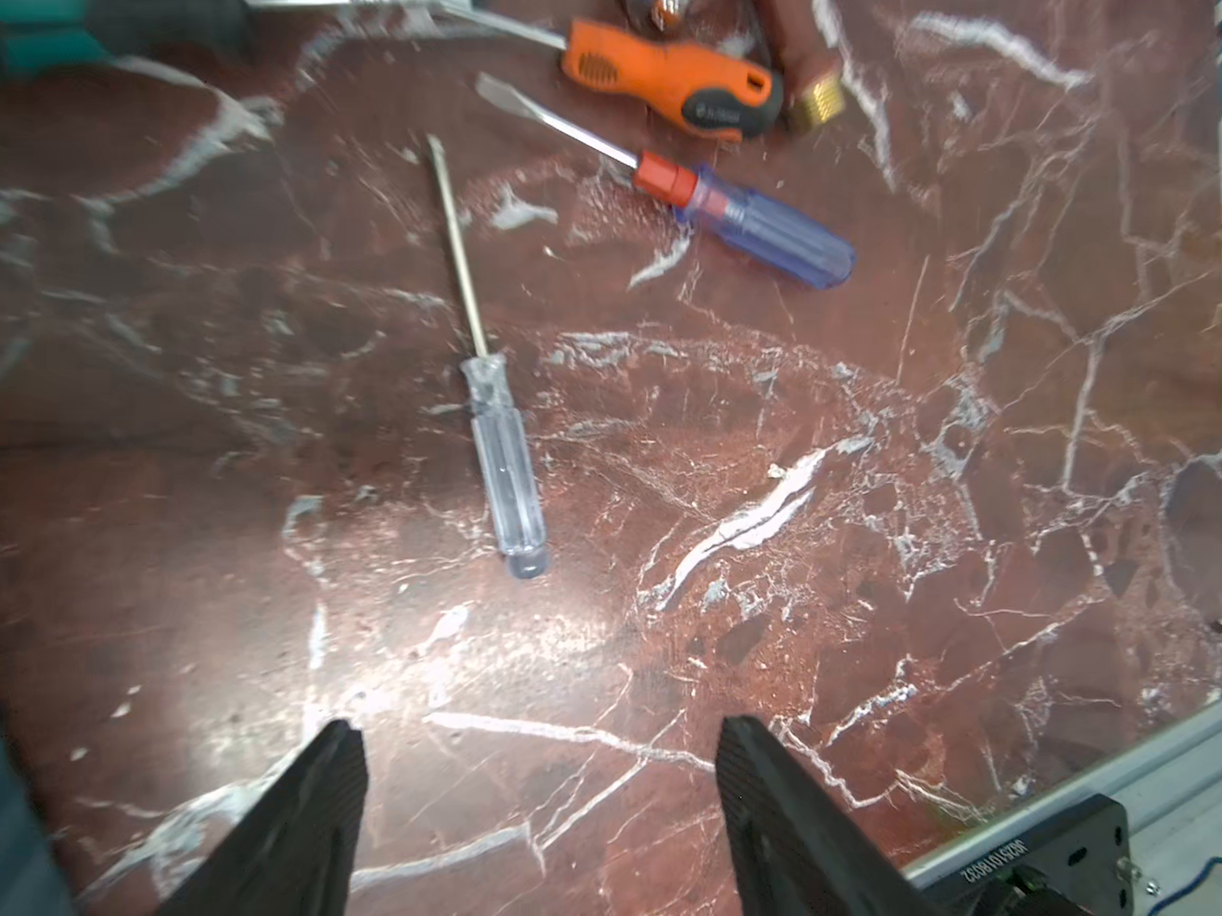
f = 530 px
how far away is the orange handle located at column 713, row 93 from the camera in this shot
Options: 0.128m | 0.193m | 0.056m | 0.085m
0.193m
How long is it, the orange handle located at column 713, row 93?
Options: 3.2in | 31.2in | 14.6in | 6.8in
3.2in
